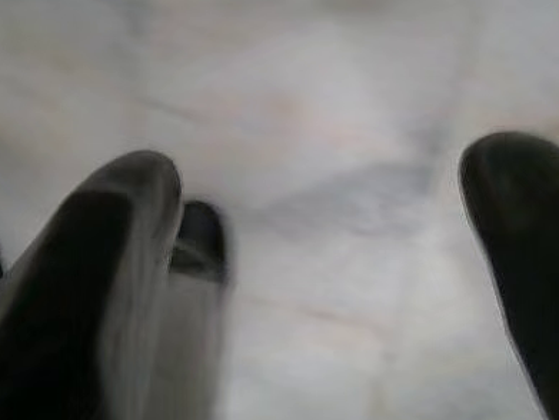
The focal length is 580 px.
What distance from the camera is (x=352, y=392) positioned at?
64.7 centimetres

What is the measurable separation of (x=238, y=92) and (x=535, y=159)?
0.52m

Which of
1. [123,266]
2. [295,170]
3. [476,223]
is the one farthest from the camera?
[295,170]

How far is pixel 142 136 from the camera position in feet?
1.94

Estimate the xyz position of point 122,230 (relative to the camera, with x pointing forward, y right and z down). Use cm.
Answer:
(7.1, -2.0, 0.3)

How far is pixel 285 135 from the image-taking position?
0.59m

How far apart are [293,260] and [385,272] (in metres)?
0.10

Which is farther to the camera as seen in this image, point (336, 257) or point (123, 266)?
point (336, 257)

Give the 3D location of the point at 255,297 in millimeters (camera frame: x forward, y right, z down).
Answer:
(621, -26, 94)

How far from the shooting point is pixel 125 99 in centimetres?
58.6

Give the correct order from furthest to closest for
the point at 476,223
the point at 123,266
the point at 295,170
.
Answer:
the point at 295,170 → the point at 476,223 → the point at 123,266

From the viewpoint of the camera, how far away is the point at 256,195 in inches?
23.78

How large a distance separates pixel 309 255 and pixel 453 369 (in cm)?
20.2

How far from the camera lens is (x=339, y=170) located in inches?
23.73

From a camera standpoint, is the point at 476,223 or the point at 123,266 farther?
the point at 476,223

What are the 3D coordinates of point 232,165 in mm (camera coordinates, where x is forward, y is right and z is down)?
(599, -49, -47)

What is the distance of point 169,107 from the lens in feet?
1.93

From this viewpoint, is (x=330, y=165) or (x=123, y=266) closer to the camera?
(x=123, y=266)

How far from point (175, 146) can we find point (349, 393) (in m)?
0.33

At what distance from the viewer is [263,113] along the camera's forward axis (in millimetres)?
591

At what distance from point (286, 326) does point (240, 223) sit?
12.2cm

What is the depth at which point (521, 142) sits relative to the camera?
94 millimetres

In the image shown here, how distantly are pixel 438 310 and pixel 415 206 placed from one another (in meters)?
0.12
